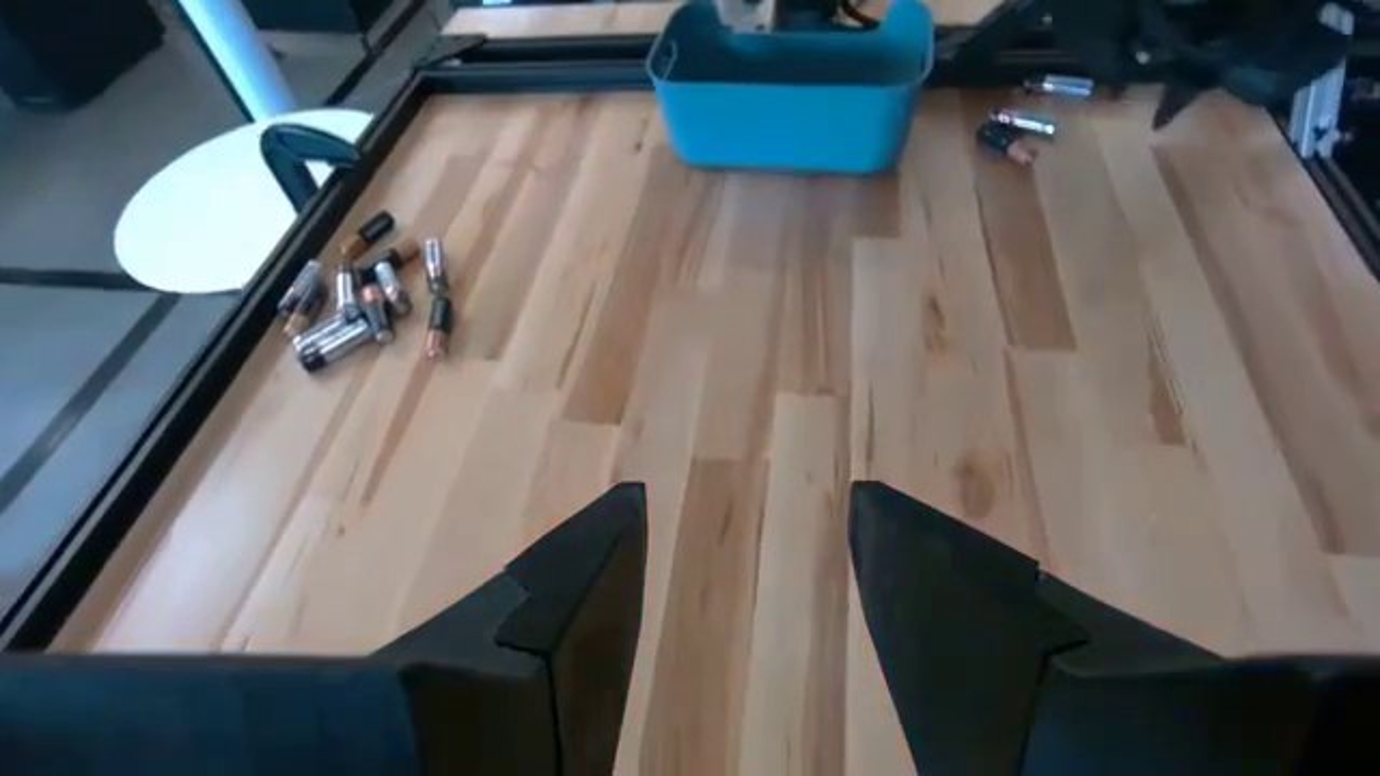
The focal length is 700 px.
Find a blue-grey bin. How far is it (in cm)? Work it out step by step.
Location: (783, 100)
Opposite edges: (656, 89), (919, 86)
Apparent span = √((919 − 656)² + (89 − 86)²) = 263 px
Actual span ≈ 18.4 cm
Depth = focal length × actual span / apparent span = 700 × 18.4 / 263 = 49.0 cm
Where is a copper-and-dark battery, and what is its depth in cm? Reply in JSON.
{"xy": [371, 233], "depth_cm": 53.7}
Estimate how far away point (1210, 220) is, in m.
0.470
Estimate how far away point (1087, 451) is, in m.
0.372
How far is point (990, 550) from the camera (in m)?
0.081
